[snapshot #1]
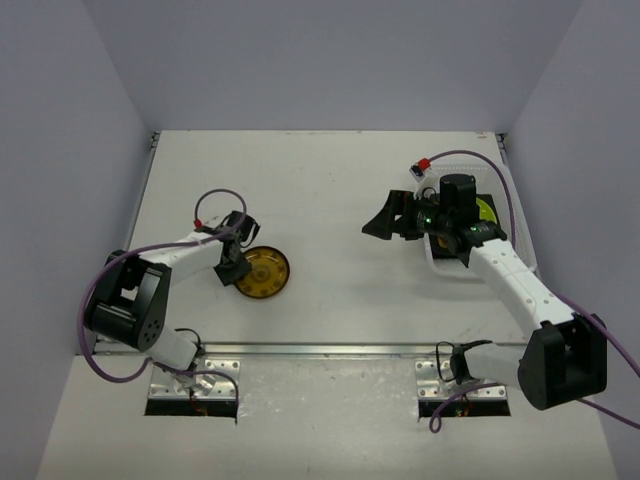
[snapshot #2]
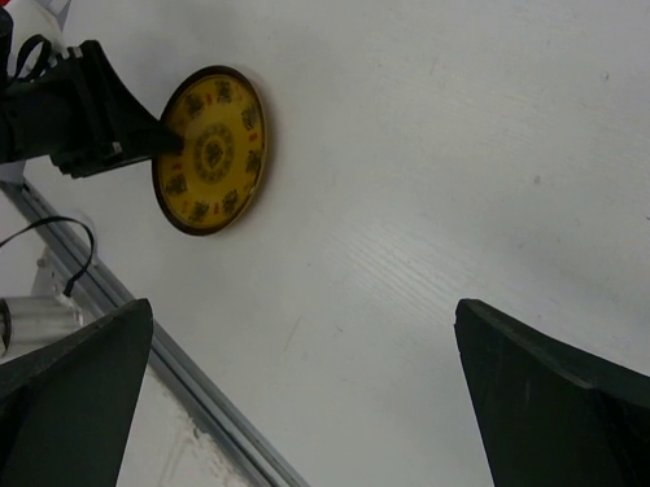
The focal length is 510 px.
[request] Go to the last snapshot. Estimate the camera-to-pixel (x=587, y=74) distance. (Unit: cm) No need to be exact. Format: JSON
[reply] {"estimate_cm": 28}
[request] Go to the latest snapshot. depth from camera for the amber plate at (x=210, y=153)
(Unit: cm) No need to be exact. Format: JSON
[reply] {"estimate_cm": 46}
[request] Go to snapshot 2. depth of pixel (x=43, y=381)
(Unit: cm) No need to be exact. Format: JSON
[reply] {"estimate_cm": 9}
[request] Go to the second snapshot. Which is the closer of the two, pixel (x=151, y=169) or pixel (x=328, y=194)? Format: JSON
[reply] {"estimate": "pixel (x=328, y=194)"}
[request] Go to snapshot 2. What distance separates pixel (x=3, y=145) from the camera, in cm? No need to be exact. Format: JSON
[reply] {"estimate_cm": 34}
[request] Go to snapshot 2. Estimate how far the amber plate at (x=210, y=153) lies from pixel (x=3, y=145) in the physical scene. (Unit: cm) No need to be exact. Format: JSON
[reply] {"estimate_cm": 17}
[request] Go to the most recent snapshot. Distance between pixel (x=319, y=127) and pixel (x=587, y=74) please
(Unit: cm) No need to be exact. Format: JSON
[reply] {"estimate_cm": 18}
